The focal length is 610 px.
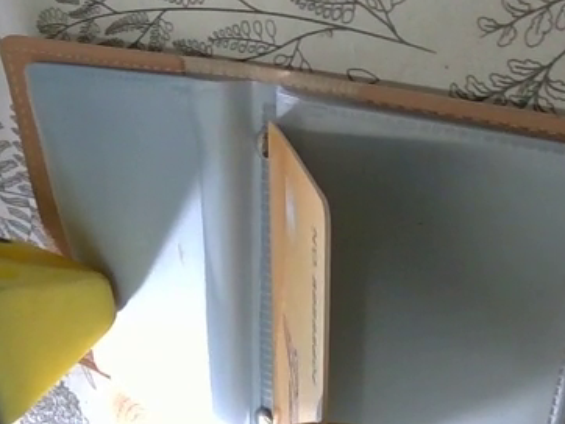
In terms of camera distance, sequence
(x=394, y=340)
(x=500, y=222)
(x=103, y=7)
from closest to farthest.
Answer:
(x=500, y=222) → (x=394, y=340) → (x=103, y=7)

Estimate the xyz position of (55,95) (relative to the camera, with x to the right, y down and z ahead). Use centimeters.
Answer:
(-5.9, -3.0, 16.2)

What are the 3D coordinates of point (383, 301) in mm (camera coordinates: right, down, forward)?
(20, 18, 122)

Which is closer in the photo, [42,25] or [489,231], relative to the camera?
[489,231]

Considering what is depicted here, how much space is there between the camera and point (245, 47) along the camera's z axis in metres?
0.128

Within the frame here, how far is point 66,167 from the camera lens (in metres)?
0.168

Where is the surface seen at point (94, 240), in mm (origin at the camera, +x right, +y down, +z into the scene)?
(-52, 8, 171)

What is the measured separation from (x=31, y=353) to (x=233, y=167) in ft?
0.222

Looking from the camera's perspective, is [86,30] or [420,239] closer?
[420,239]

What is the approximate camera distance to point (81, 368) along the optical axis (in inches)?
8.19

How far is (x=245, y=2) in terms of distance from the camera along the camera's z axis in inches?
4.90

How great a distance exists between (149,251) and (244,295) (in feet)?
0.100

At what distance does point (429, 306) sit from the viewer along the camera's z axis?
11.6cm

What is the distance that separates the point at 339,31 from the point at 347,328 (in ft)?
0.199

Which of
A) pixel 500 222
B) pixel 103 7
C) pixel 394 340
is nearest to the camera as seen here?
pixel 500 222

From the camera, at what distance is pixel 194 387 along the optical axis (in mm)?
170

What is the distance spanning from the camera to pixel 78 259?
0.585ft

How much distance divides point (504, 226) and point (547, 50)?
1.17 inches

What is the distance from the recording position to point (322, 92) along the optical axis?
0.391 feet

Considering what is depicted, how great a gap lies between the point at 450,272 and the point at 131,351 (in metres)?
0.108

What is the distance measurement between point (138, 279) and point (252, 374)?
41mm

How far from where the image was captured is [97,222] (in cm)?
16.8

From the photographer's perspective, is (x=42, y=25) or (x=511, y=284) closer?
(x=511, y=284)
